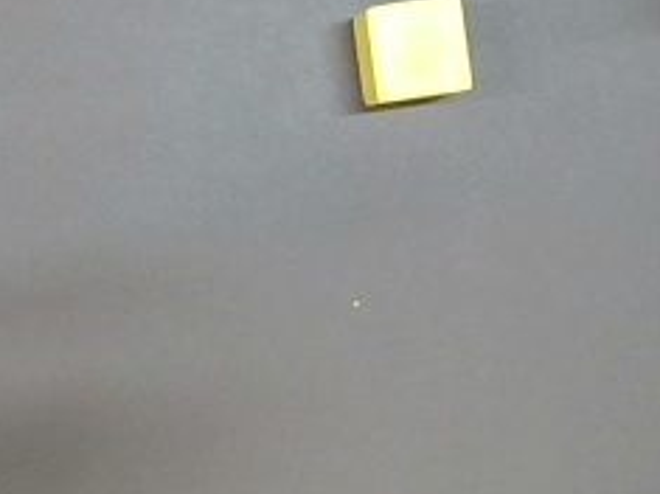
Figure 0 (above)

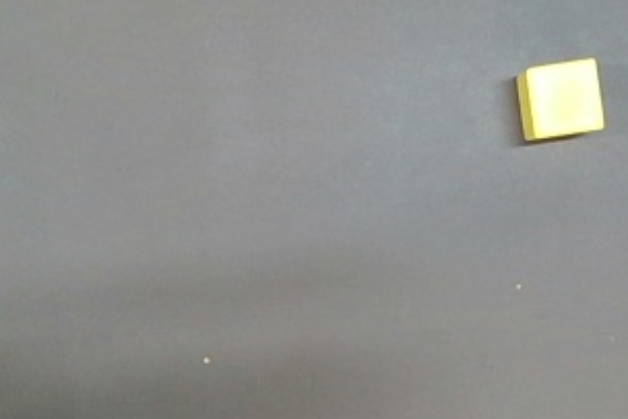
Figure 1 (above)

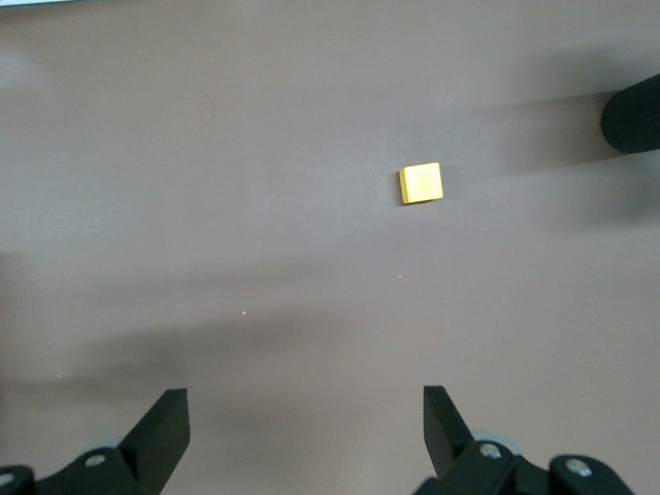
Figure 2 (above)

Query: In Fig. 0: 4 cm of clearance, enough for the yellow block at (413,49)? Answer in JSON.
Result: {"value": false}
